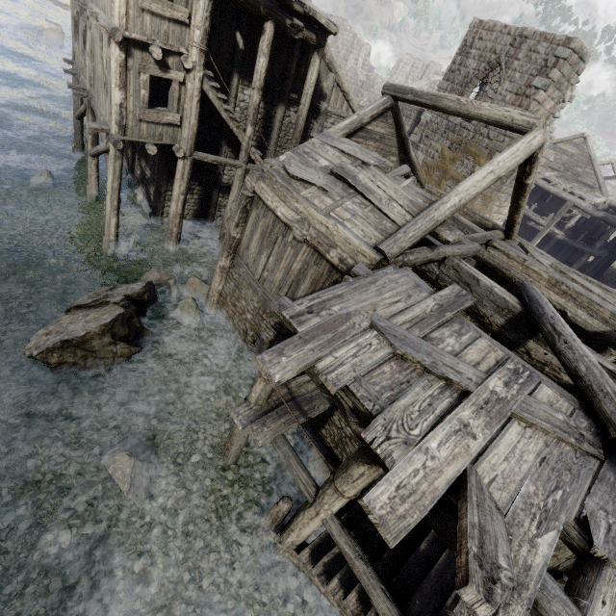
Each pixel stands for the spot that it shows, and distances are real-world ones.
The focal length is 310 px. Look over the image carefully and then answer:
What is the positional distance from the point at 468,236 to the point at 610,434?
6.92 meters

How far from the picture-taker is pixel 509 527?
3078 mm

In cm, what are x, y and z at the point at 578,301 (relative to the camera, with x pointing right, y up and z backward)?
(792, 18, -901)

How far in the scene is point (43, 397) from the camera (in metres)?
7.73

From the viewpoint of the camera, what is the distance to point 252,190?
28.6 ft

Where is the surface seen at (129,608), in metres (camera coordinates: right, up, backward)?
(-3.18, -5.36, -5.49)

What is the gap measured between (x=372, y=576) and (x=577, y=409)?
3.89 m

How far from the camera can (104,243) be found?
12.8m

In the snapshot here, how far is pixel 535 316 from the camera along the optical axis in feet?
20.4

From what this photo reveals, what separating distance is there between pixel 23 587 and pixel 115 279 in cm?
887

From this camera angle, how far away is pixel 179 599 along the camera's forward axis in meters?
5.76

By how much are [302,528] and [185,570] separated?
8.64ft

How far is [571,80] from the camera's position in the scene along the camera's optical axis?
14.9 meters

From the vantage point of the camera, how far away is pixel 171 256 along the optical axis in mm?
13492

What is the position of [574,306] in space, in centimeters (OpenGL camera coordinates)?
(788, 4, -912)

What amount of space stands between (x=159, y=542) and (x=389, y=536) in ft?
18.8

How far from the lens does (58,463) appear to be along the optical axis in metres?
6.79

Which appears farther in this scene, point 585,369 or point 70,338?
point 70,338

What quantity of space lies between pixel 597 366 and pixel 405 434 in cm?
357

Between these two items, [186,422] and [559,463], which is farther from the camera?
[186,422]

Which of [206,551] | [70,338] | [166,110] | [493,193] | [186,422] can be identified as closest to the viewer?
[206,551]

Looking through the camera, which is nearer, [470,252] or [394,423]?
[394,423]

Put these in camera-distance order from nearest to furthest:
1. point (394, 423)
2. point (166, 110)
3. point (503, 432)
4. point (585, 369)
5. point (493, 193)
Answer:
point (394, 423)
point (503, 432)
point (585, 369)
point (166, 110)
point (493, 193)
